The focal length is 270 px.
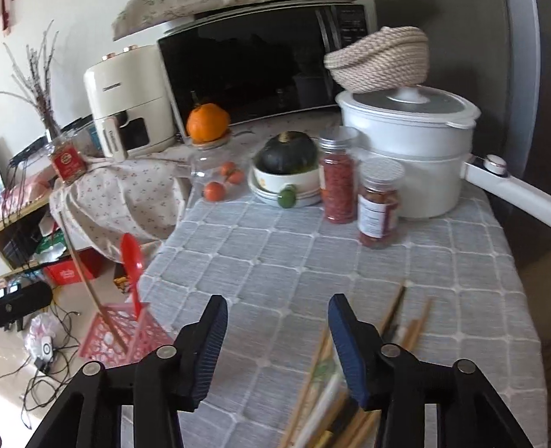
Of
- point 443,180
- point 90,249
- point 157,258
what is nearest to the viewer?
point 443,180

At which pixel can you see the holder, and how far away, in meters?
(125, 330), 0.240 meters

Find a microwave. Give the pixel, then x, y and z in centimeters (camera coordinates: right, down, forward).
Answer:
(260, 68), at (-3.2, -32.7, 48.8)

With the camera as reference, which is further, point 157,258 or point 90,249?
point 90,249

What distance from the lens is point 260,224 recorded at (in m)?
0.453

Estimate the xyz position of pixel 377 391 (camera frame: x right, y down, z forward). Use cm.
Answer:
(2.9, 4.8, 6.1)

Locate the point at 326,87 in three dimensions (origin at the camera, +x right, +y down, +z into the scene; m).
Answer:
(0.111, -0.304, 0.527)

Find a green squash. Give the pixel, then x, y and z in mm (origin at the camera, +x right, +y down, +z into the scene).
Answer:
(286, 171), at (19, -89, 446)

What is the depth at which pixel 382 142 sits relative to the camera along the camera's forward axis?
327 mm

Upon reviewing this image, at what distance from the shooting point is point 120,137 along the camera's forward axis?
517 millimetres

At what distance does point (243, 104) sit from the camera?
53.1 centimetres

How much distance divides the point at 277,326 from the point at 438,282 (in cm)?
21.8

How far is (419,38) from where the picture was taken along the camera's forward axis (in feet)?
0.886

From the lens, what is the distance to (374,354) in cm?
7.4

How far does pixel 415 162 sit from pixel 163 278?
1.351 ft

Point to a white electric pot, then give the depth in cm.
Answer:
(410,155), 31.4 cm

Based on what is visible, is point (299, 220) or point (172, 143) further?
point (172, 143)

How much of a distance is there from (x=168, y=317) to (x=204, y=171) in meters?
0.295

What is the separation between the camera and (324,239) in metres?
0.398

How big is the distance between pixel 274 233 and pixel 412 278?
0.224 meters

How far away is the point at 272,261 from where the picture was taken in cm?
38.3
